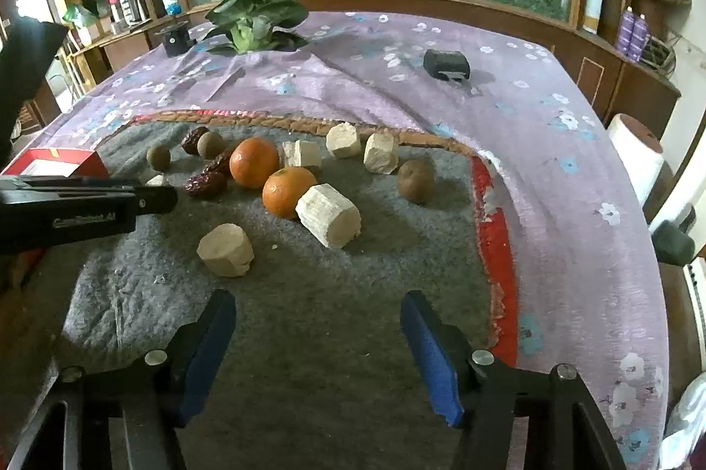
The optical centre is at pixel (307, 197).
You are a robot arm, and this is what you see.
Can you work out the 3D position of the pale chunk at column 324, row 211 relative to the camera? Please use x right, y down, z forward and give the numbers in centimeters. 0.6, -0.3, 15.8
